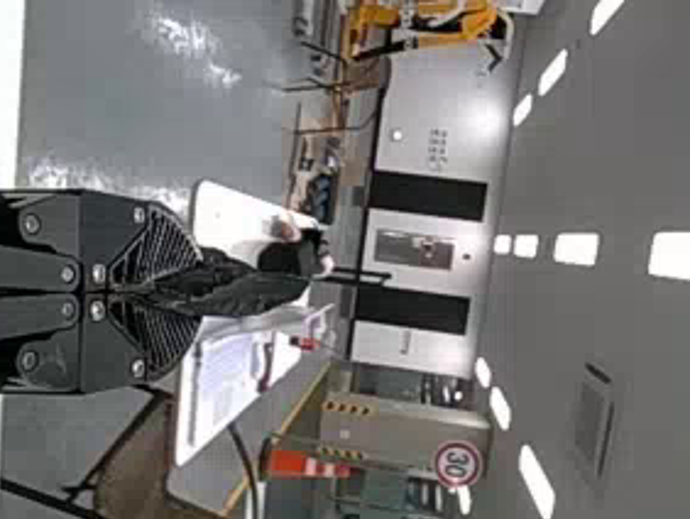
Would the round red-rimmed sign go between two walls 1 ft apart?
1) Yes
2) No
2
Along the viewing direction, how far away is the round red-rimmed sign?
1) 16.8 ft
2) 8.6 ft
1
